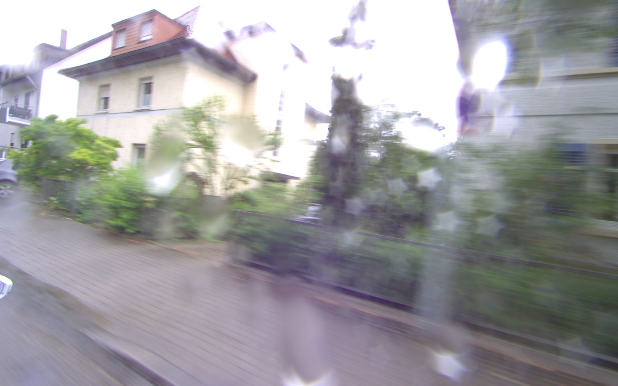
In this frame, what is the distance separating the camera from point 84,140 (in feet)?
35.0

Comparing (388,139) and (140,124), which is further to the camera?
(140,124)

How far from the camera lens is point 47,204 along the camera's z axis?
966 centimetres

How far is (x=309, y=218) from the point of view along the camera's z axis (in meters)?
5.53

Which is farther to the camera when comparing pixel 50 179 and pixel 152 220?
pixel 50 179

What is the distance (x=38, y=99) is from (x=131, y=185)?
68.1 feet

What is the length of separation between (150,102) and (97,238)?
28.1ft

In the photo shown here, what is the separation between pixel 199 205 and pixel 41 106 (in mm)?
20412

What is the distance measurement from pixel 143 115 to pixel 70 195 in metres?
6.21

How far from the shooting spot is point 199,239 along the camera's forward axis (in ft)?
28.6

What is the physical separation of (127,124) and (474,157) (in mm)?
14682

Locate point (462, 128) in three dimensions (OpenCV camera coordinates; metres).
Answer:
(1.65, -0.77, 3.45)

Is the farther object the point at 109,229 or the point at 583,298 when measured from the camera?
the point at 109,229

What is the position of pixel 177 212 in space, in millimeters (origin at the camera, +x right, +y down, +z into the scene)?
(-3246, 252, 7743)

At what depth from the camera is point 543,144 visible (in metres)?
6.52

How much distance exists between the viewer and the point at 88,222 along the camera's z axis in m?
8.96

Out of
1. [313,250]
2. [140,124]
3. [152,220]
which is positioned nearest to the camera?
[313,250]

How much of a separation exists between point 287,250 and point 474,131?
307 cm

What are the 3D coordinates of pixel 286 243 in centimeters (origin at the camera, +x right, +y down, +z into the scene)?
(-38, 65, 504)

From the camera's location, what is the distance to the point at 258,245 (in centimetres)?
549

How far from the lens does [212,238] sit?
907 cm

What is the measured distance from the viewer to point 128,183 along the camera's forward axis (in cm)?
733

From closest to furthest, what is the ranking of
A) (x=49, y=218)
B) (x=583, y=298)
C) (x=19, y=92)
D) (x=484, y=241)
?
1. (x=583, y=298)
2. (x=484, y=241)
3. (x=49, y=218)
4. (x=19, y=92)
